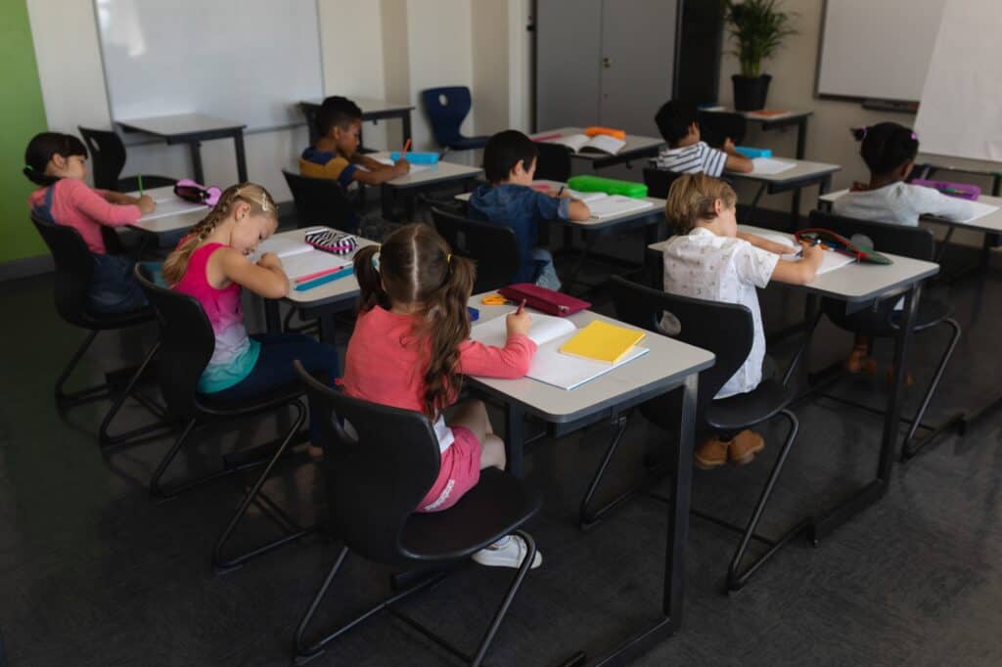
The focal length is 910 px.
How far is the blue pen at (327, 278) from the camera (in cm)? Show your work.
Edges: (293, 287), (353, 267)
Actual size across the line of sight ≈ 19.6 cm
Size in the image = sqrt((353 - 293)^2 + (287 - 267)^2) = 63 px
Depth = focal length * actual size / size in the image = 910 * 19.6 / 63 = 283.1 cm
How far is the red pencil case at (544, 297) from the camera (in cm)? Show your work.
Edges: (502, 287), (584, 310)
Actual size across the line of sight ≈ 22.9 cm
Size in the image = sqrt((584 - 502)^2 + (310 - 287)^2) = 85 px
Depth = focal length * actual size / size in the image = 910 * 22.9 / 85 = 245.2 cm
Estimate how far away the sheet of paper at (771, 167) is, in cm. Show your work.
Edges: (753, 165), (796, 165)
Actual size across the line of sight ≈ 22.7 cm
Size in the image = 796 - 753 = 43 px
Depth = focal length * actual size / size in the image = 910 * 22.7 / 43 = 480.4 cm
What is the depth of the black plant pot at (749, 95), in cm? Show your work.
Edges: (731, 79), (771, 79)
Actual size across the line of sight ≈ 27.7 cm
Size in the image = 771 - 731 = 40 px
Depth = focal length * actual size / size in the image = 910 * 27.7 / 40 = 630.2 cm
